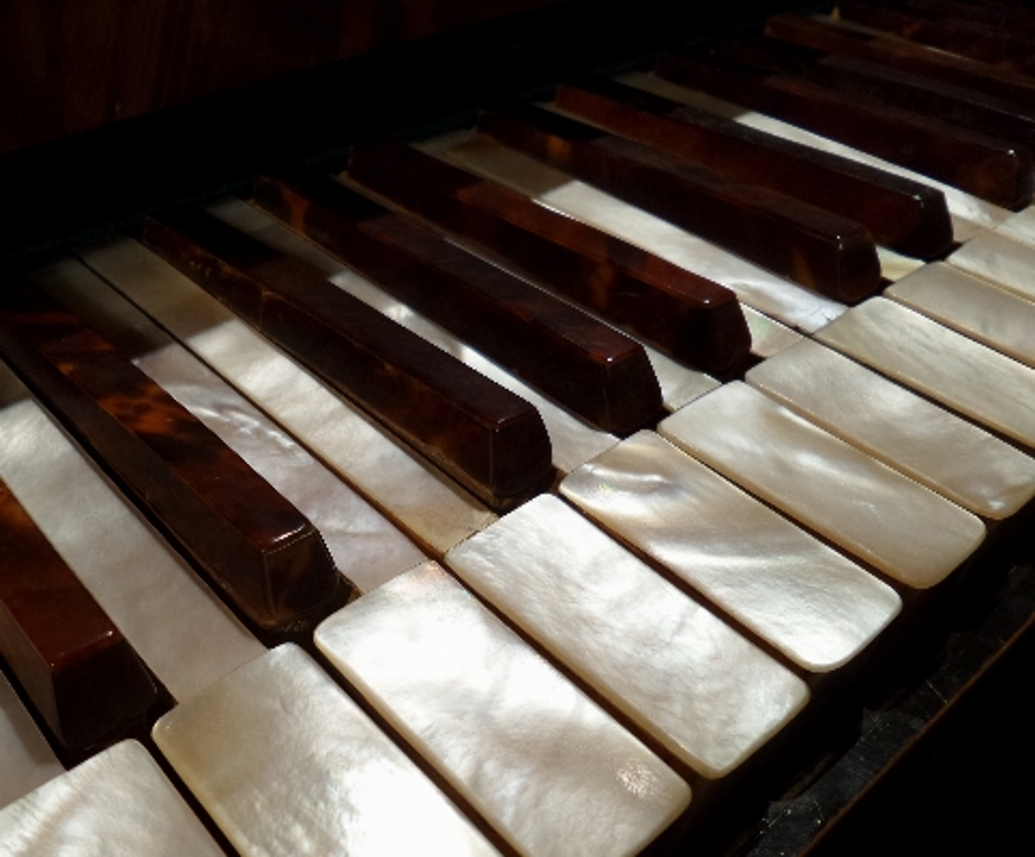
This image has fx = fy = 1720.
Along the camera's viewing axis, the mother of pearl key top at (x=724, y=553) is 0.217 m out.
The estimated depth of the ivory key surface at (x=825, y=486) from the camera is 0.230 m.
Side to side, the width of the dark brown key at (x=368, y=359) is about 0.012 m.
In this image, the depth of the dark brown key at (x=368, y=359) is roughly 0.240 m.
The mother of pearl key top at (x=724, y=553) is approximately 0.021 m in width.
